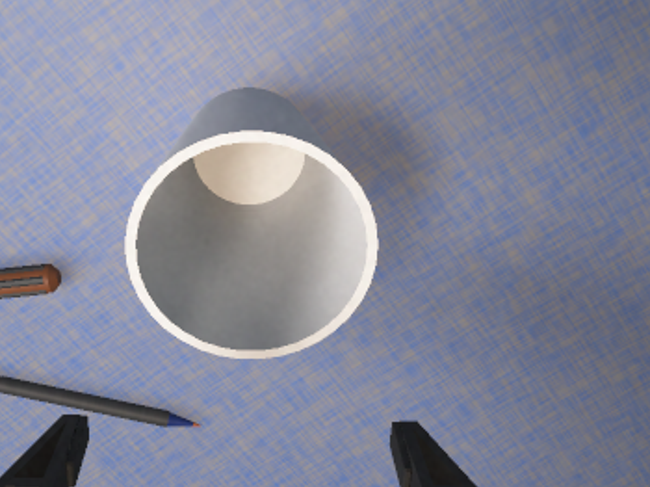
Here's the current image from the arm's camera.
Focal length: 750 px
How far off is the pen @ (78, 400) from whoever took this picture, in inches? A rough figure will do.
13 in or so.
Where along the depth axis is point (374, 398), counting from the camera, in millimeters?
Approximately 359 mm.
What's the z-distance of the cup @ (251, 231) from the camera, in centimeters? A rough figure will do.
Approximately 29 cm.
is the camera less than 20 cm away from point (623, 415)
no
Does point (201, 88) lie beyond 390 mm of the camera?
no
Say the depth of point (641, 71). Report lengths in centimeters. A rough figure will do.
Somewhere near 30 cm.
